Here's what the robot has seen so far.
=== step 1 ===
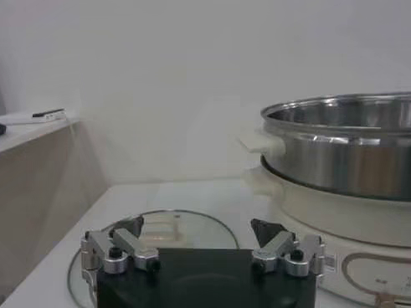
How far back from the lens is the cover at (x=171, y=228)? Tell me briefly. About 54.4 cm from the camera.
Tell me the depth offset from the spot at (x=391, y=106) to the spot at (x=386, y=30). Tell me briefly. Roughly 15.1 cm farther from the camera.
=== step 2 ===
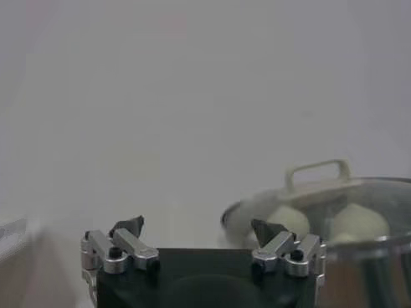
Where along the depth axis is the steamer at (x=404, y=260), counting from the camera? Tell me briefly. I'd estimate 29.2 cm.
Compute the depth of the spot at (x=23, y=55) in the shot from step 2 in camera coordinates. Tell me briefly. It's about 68.9 cm away.
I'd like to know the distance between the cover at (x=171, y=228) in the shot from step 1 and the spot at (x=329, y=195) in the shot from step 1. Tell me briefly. The distance is about 32.5 cm.
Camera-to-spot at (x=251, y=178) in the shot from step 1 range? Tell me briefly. It's roughly 41.9 cm from the lens.
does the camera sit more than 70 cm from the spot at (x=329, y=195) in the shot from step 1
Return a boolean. false
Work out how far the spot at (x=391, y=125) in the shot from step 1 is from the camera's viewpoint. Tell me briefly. 48.6 cm from the camera.
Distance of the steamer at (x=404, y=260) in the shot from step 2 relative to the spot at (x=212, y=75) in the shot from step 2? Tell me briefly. Somewhere around 54.4 cm.
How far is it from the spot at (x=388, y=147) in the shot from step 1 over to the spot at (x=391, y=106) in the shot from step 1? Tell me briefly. Looks like 26.0 cm.
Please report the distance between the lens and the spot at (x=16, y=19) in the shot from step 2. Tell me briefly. About 67.1 cm.
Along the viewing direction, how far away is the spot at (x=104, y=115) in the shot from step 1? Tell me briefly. Approximately 74.1 cm.
